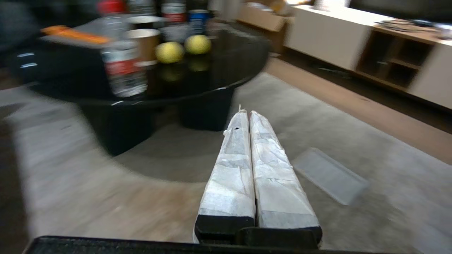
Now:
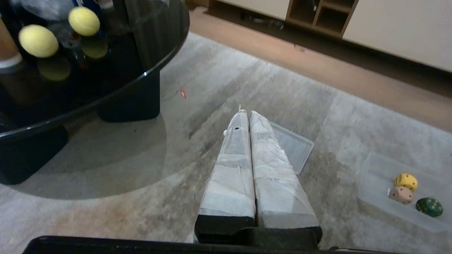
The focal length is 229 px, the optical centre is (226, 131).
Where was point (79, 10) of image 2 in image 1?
[197, 36]
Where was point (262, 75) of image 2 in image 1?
[322, 114]
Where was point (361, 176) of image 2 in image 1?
[416, 224]
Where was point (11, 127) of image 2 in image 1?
[150, 99]
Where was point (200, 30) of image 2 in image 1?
[271, 70]
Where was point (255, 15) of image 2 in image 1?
[324, 64]
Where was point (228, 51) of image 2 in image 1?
[292, 90]
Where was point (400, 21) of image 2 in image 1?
out of view
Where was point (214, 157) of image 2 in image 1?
hidden
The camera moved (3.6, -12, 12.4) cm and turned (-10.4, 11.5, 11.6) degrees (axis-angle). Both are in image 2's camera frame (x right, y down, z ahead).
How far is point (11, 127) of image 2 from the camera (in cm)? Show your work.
Match in image 1: (150, 99)
Lens distortion: small
Without the rotation = (150, 99) rotated by (10.4, -11.5, -11.6) degrees = (80, 73)
Parallax in x = 80 − 11 = 69 px
Pixels from centre = 80 − 226 = -146 px
Depth = (focal length × move right − pixels from centre × move ahead) ÷ parallax = (229 × 3.6 − (-146) × 12.4) ÷ 69 = (824.4 − (-1810.4)) ÷ 69 = 2634.8 ÷ 69 = 38.2 cm
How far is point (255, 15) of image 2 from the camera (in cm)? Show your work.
Match in image 1: (324, 64)
Lens distortion: small
Without the rotation = (324, 64) rotated by (10.4, -11.5, -11.6) degrees = (259, 7)
Parallax in y = 7 − 15 = -8 px, too small to triangulate
Depth by eye ≈ 173.4 cm
